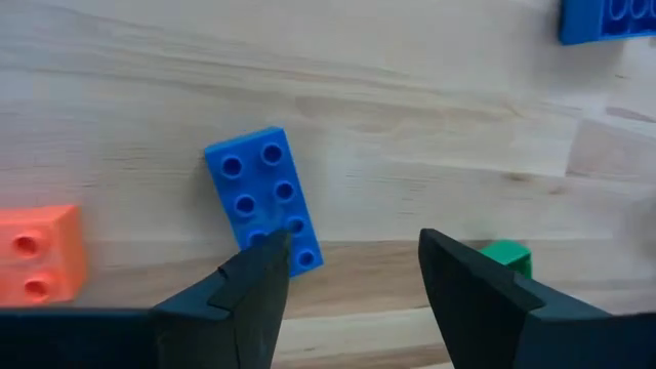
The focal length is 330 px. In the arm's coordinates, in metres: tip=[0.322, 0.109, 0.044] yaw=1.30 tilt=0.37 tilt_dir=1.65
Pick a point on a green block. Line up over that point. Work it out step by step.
Green block: pixel (506, 251)
Going straight down, the gripper lands at: (309, 200)
Error right in the image ≈ 0.116 m
Error up in the image ≈ -0.039 m
Image right, in the arm's axes = (cos(yaw), sin(yaw)) = (cos(1.30), sin(1.30)) = (0.267, 0.964)
Image up, in the arm's axes = (-sin(yaw), cos(yaw)) = (-0.964, 0.267)
Move = error right · image right + error up · image up = 0.116 · (0.267, 0.964) + (-0.039) · (-0.964, 0.267) = (0.069, 0.101) m
New position = tip + move = (0.322, 0.109) + (0.069, 0.101) = (0.391, 0.210) m
Length of the move = √(0.069² + 0.101²) = 0.122 m
Lined up to begin with (within 0.02 m)? 0.122 ≥ 0.02, so no
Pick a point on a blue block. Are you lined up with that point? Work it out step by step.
Blue block: pixel (249, 160)
Going straight down, the gripper lands at: (309, 200)
Error right in the image ≈ -0.030 m
Error up in the image ≈ 0.024 m
Image right, in the arm's axes = (cos(yaw), sin(yaw)) = (cos(1.30), sin(1.30)) = (0.267, 0.964)
Image up, in the arm's axes = (-sin(yaw), cos(yaw)) = (-0.964, 0.267)
Move = error right · image right + error up · image up = -0.030 · (0.267, 0.964) + 0.024 · (-0.964, 0.267) = (-0.031, -0.023) m
New position = tip + move = (0.322, 0.109) + (-0.031, -0.023) = (0.291, 0.086) m
Length of the move = √((-0.031)² + (-0.023)²) = 0.039 m
Lined up (within 0.02 m)? 0.039 ≥ 0.02, so no
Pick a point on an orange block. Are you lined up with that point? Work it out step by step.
Orange block: pixel (44, 271)
Going straight down, the gripper lands at: (309, 200)
Error right in the image ≈ -0.103 m
Error up in the image ≈ -0.011 m
Image right, in the arm's axes = (cos(yaw), sin(yaw)) = (cos(1.30), sin(1.30)) = (0.267, 0.964)
Image up, in the arm's axes = (-sin(yaw), cos(yaw)) = (-0.964, 0.267)
Move = error right · image right + error up · image up = -0.103 · (0.267, 0.964) + (-0.011) · (-0.964, 0.267) = (-0.017, -0.102) m
New position = tip + move = (0.322, 0.109) + (-0.017, -0.102) = (0.305, 0.007) m
Length of the move = √((-0.017)² + (-0.102)²) = 0.103 m
Lined up (within 0.02 m)? 0.103 ≥ 0.02, so no
